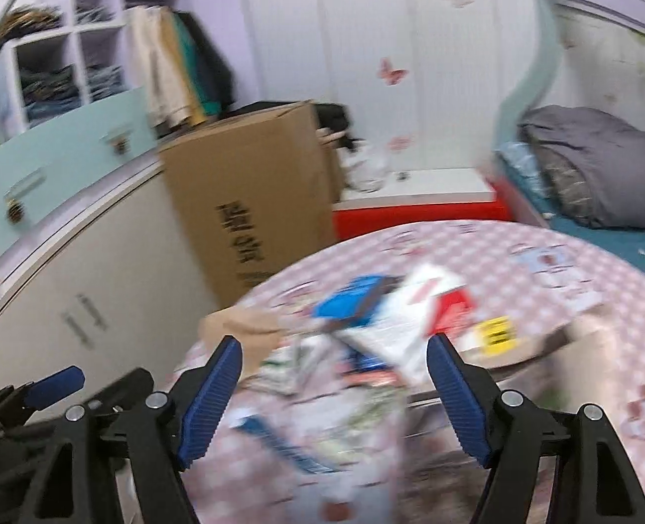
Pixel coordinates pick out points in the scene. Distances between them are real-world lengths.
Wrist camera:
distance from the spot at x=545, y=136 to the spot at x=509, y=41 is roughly 50.0 centimeters
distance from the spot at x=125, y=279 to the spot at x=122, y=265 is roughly 3.9 centimeters
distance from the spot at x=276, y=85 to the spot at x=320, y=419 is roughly 143.8 centimeters
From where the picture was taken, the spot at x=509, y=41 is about 90.9 centimeters away.
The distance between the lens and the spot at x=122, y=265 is 72.6 centimeters.
